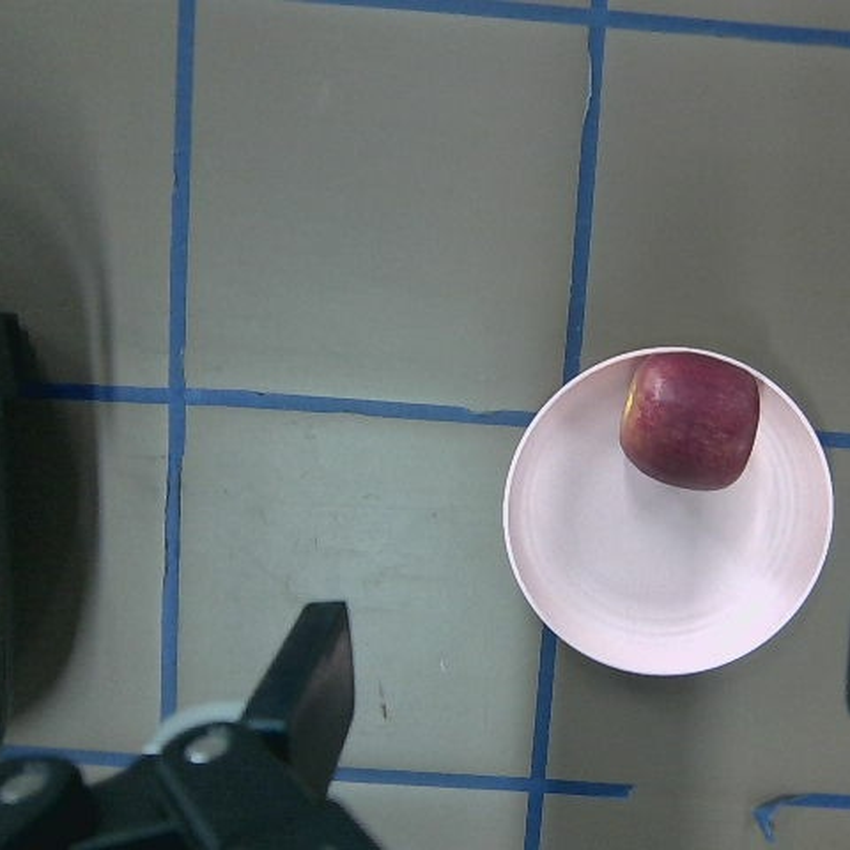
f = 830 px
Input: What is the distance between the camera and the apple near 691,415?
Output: 43.5 cm
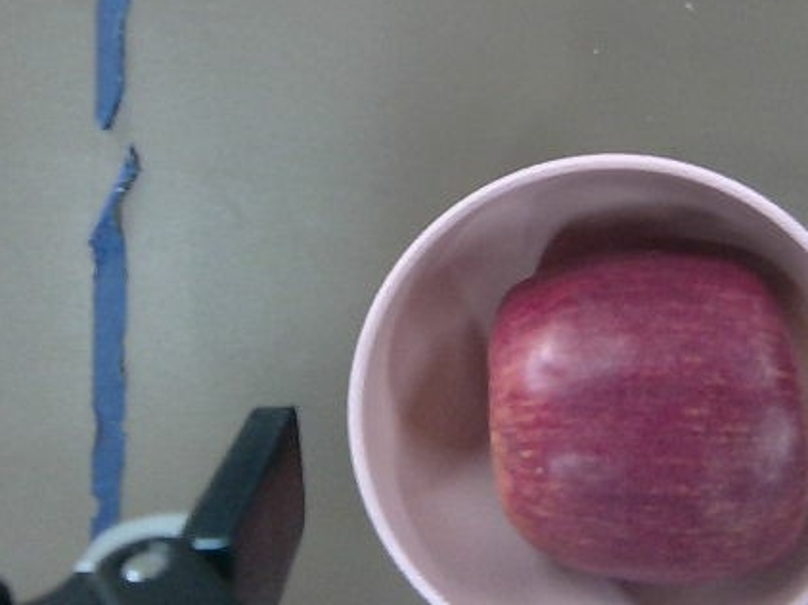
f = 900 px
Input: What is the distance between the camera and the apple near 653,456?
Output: 18.6 cm
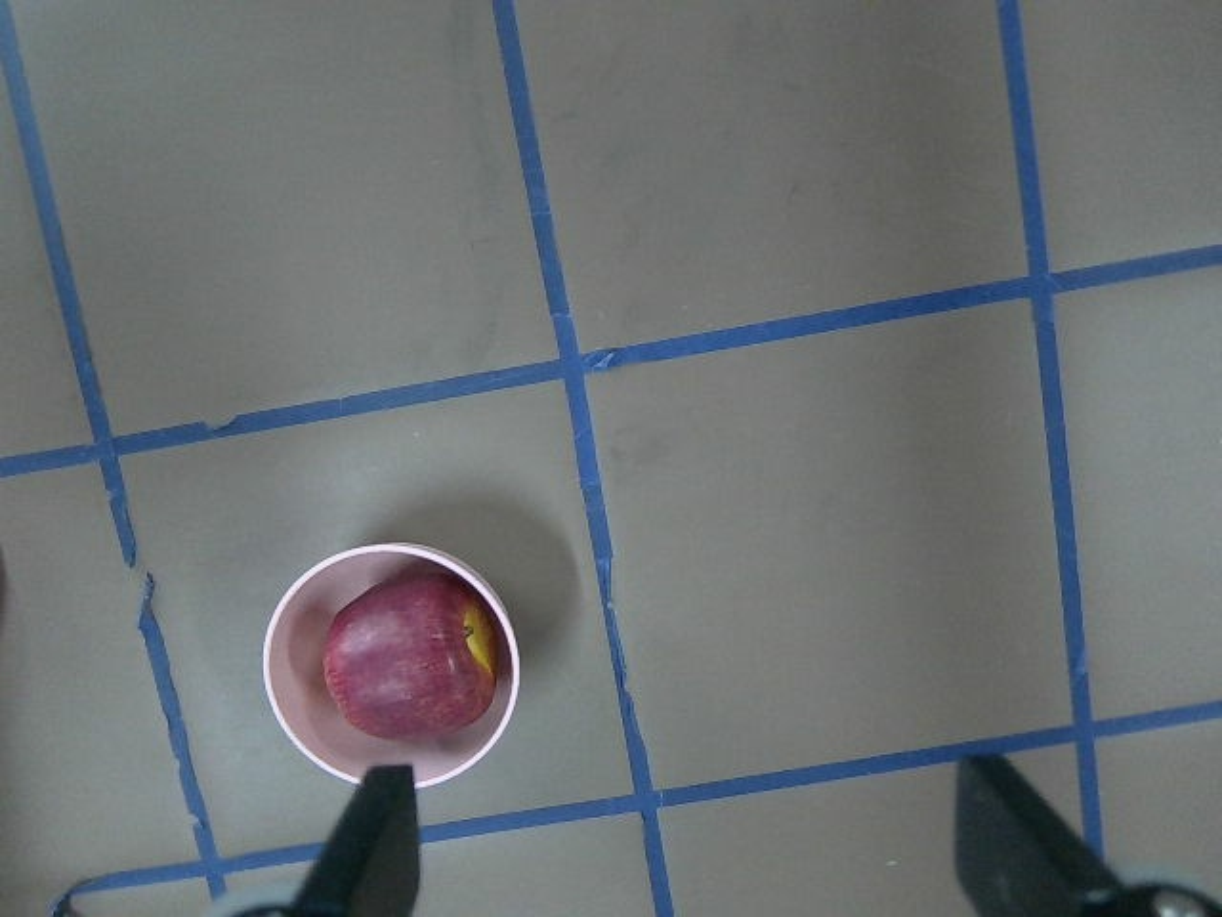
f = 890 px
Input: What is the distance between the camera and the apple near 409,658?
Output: 39.9 cm
